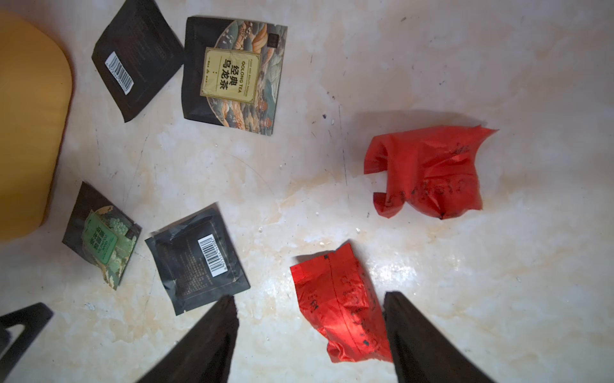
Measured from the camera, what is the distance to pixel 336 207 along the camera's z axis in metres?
0.176

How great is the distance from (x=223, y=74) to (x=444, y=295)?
244 mm

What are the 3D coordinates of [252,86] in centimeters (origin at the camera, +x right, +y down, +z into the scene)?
(-4.6, -8.0, 18.0)

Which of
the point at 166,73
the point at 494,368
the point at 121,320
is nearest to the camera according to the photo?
the point at 494,368

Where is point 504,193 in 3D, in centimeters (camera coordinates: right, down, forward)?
(13.5, 0.3, 14.7)

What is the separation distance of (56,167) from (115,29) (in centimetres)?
16.6

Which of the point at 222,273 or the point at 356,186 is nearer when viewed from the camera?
the point at 356,186

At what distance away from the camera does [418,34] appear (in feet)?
0.494

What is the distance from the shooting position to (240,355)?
0.214 meters

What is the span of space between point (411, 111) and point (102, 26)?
0.303m

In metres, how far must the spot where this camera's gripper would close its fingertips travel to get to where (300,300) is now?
0.082

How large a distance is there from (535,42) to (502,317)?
174mm

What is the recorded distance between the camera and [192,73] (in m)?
0.192

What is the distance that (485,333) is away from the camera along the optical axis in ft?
0.521

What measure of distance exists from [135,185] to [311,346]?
9.09 inches

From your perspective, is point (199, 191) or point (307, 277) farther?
point (199, 191)

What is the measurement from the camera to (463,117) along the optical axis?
149mm

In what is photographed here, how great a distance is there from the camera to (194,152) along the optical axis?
0.667 ft

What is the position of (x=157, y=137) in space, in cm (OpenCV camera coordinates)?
(-14.9, -4.7, 21.2)

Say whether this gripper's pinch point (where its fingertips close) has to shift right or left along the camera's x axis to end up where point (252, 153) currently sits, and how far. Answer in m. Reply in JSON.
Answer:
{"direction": "left", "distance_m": 0.049}

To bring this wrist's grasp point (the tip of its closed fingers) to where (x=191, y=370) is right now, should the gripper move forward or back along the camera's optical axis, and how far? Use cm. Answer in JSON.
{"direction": "back", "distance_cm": 3.3}

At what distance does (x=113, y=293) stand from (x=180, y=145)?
18.8 cm

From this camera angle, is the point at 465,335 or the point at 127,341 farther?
the point at 127,341

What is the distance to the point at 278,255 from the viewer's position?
0.633ft

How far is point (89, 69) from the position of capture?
223 mm

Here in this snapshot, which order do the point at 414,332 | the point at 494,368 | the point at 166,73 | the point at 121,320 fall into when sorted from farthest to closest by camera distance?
the point at 121,320
the point at 166,73
the point at 494,368
the point at 414,332

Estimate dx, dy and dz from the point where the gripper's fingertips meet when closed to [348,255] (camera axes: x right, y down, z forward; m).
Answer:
(0.031, -0.002, 0.074)
